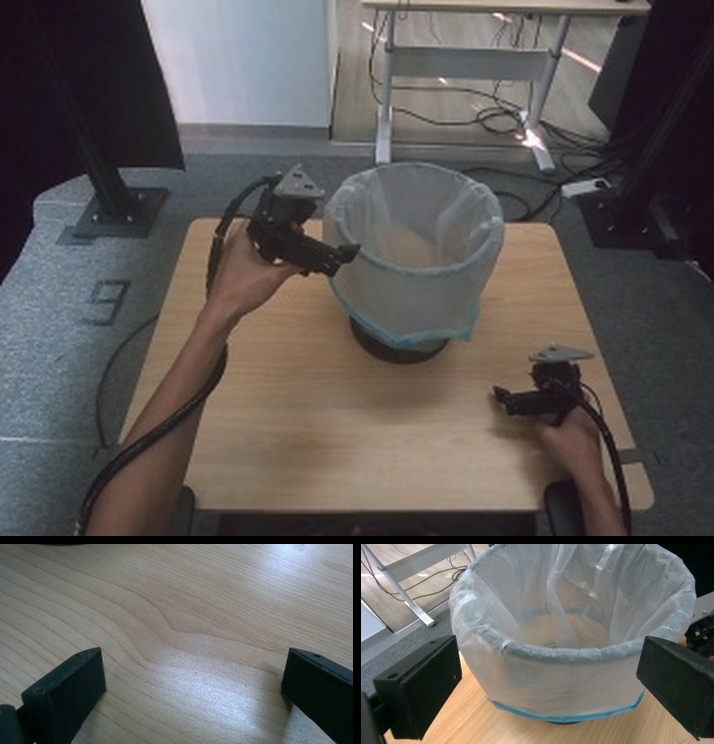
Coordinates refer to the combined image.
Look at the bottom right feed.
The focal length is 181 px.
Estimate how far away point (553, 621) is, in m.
0.365
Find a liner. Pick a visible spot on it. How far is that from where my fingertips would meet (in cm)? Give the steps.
Where the fingertips would meet: at (553, 647), depth ≈ 11.2 cm
Liner: at (557, 681), depth ≈ 15.1 cm
Ahead = object depth − fingertip depth = 15.1 − 11.2 = 3.9 cm
Right of the fingertips ≈ 0.6 cm
Down from the fingertips ≈ 2.9 cm
Total distance = √(ahead² + right² + down²) = √(3.9² + 0.6² + 2.9²) = 4.9 cm
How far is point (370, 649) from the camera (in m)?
1.384
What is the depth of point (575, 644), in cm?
40.4
